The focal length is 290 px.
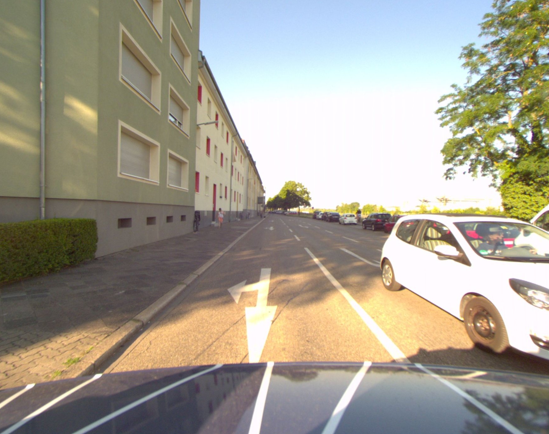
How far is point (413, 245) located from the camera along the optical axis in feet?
15.1

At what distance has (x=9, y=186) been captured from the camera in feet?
21.6

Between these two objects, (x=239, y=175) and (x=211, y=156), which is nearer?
(x=211, y=156)

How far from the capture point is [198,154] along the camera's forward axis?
1868cm

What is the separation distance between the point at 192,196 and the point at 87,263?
31.8ft

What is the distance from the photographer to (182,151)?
14.6 meters

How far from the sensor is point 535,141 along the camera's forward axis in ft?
56.6

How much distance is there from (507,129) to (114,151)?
20.4 metres

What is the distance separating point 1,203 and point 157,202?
5339 mm

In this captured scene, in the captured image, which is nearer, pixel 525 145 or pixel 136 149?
pixel 136 149

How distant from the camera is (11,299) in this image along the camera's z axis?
480 cm

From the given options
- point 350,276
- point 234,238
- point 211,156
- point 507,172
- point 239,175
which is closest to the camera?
point 350,276

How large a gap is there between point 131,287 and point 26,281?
1.80 meters

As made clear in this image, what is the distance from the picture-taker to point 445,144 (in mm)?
18753

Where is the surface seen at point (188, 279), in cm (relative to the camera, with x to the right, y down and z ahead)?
(-202, 147, 667)

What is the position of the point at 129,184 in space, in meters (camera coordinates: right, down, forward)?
(-4.76, -1.07, 9.32)

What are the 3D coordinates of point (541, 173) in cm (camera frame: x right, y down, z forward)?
(1369, -219, 1494)

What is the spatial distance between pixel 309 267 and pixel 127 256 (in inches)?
224

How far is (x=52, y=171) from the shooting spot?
701cm

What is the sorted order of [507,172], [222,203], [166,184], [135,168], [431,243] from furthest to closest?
[222,203], [507,172], [166,184], [135,168], [431,243]

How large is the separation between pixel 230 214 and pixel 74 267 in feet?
86.5

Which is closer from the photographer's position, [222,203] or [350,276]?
[350,276]

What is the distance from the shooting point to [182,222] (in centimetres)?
1559
